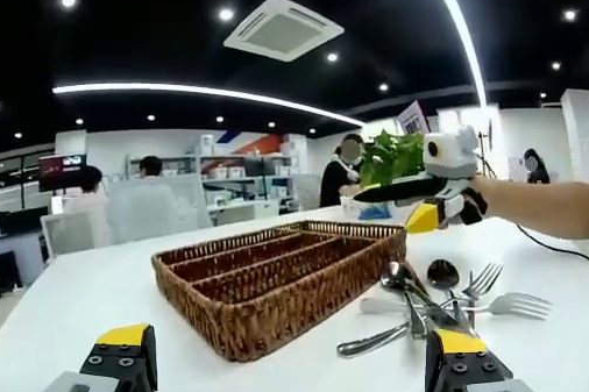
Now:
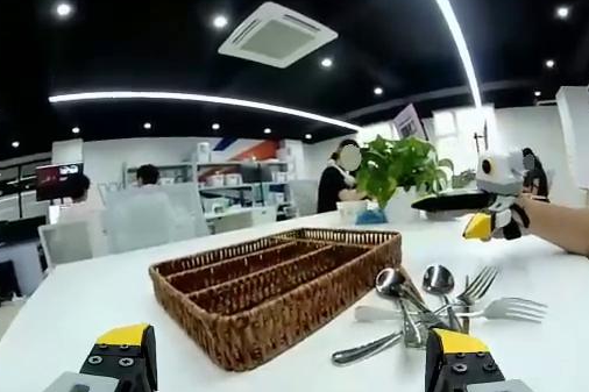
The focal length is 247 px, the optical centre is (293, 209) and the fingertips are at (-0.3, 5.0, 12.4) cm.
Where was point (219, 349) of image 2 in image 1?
[223, 339]
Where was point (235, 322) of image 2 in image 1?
[240, 311]
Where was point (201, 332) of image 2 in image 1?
[205, 321]
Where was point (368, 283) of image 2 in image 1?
[373, 275]
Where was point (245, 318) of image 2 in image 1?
[250, 306]
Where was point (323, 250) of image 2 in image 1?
[327, 242]
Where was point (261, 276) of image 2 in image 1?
[265, 266]
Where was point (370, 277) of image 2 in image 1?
[375, 269]
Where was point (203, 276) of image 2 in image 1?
[206, 265]
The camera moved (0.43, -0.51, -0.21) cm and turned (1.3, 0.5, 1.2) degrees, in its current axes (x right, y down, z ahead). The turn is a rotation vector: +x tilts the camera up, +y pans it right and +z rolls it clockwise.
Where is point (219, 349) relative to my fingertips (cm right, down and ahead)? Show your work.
Match in image 1: (223, 339)
Lens distortion: too large to triangulate
Depth ≈ 15.8 cm
Right of the camera ≈ -5.6 cm
Down from the camera ≈ 10.5 cm
From the fingertips = (right, down, depth) - fingertips = (-5.6, 10.5, 15.8) - (-0.3, 5.0, 12.4) = (-5.3, 5.5, 3.4) cm
Between the fingers? no
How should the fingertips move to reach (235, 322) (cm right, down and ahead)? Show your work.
Match in image 1: (240, 311)
Lens distortion: too large to triangulate
Depth ≈ 15.8 cm
Right of the camera ≈ -4.1 cm
Down from the camera ≈ 8.0 cm
From the fingertips = (right, down, depth) - fingertips = (-4.1, 8.0, 15.8) - (-0.3, 5.0, 12.4) = (-3.8, 3.0, 3.4) cm
Between the fingers? no
